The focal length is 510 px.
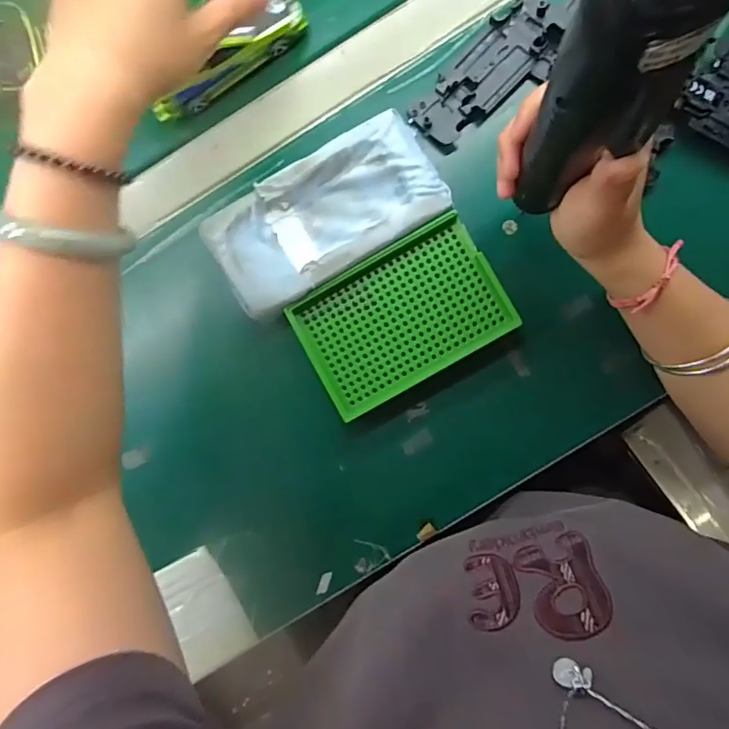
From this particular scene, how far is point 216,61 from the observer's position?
345 mm

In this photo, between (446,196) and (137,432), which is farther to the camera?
(137,432)

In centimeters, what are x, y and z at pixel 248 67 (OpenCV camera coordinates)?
(-8.7, -22.4, 36.2)

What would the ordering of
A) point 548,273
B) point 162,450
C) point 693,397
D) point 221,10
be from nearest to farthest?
point 221,10 < point 693,397 < point 548,273 < point 162,450

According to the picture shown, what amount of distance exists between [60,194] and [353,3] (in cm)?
26.7

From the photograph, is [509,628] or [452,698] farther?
[509,628]

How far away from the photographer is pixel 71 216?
9.72 inches

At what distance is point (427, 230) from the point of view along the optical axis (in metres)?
0.341

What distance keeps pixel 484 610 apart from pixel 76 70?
0.314 metres

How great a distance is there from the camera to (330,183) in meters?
0.350

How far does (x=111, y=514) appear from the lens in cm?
28.5

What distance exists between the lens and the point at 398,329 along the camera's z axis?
357mm

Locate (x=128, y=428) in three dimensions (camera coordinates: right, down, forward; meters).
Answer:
(-0.175, 0.045, 0.389)

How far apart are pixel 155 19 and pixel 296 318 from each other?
0.626 ft

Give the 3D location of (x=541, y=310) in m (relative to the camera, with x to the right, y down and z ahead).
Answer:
(0.127, -0.041, 0.361)

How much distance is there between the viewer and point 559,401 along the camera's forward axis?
360 millimetres

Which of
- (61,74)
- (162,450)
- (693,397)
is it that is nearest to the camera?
(61,74)

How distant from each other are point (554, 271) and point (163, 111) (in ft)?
1.024

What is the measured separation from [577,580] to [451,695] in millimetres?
78

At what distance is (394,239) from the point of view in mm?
340

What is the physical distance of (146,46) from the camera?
0.231 meters

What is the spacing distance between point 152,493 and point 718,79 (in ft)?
1.627

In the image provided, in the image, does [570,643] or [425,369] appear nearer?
[570,643]
